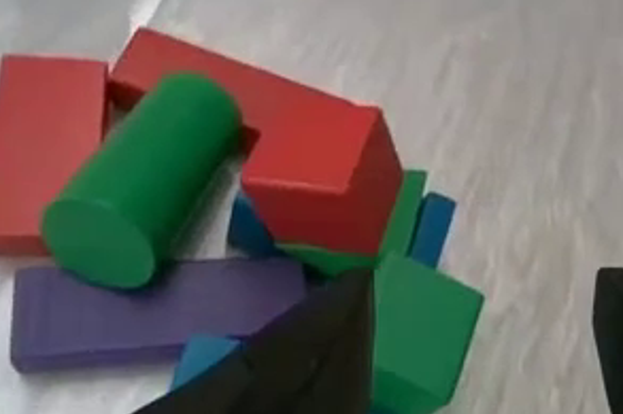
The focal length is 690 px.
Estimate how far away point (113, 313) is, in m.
0.177
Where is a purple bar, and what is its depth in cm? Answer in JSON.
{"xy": [152, 315], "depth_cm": 17.9}
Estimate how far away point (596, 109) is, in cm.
29.0
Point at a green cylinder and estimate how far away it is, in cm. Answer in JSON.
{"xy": [141, 177], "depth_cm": 17.3}
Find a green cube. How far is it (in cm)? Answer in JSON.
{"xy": [428, 334], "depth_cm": 17.0}
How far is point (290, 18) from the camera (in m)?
0.265
